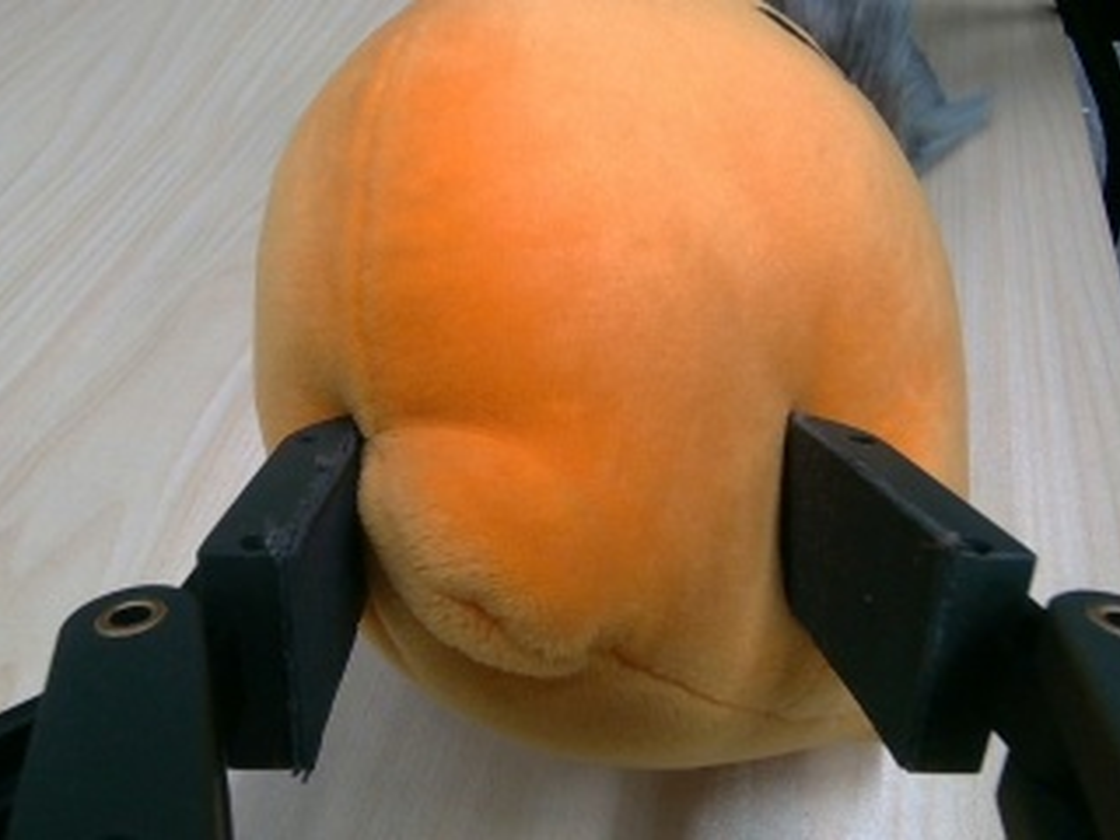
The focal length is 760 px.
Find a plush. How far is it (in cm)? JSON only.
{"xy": [607, 264], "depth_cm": 8.0}
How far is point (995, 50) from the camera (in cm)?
27.6
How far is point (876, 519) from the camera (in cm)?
7.7
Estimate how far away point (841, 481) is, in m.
0.08
